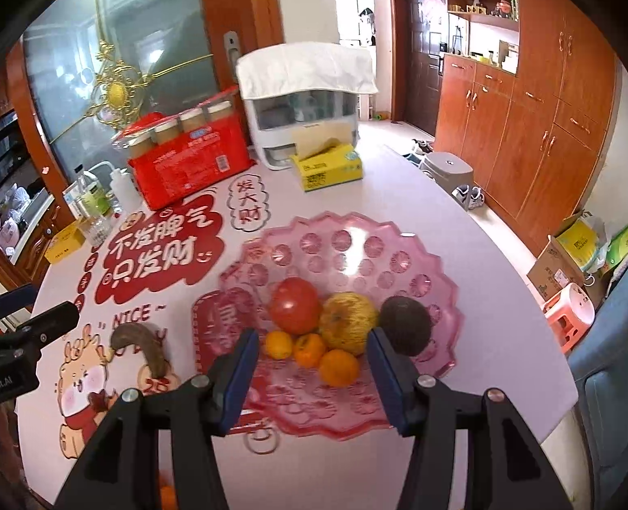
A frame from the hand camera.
Input: how about point 516,183, is it farther than 200 cm from the camera
Yes or no?
Output: no
Input: I'd like the distance from the camera to point 439,222. [cm]
Output: 41.9 cm
Input: Which has the lower depth value, point 466,404 or point 363,421?
Output: point 466,404
Input: Quick one: depth of point 113,237? [cm]
Output: 48.8 cm
Input: Is point 343,109 further away from the camera than point 324,412? Yes or no?
Output: yes
